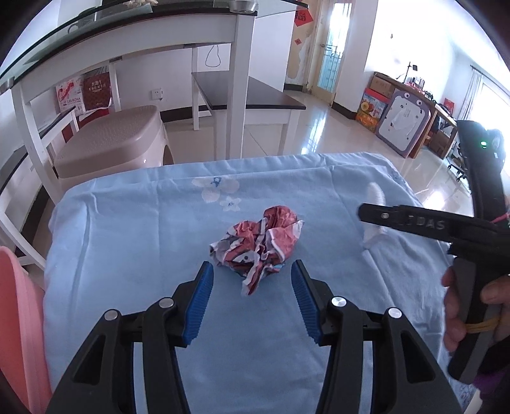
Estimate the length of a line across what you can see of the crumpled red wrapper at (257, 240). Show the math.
Actual span ≈ 4.8 cm
Opposite edges: (241, 221), (281, 268)
Apparent span = √((281 − 241)² + (268 − 221)²) = 62 px
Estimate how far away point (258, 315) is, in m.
0.134
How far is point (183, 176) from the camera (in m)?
0.203
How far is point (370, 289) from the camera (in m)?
0.154
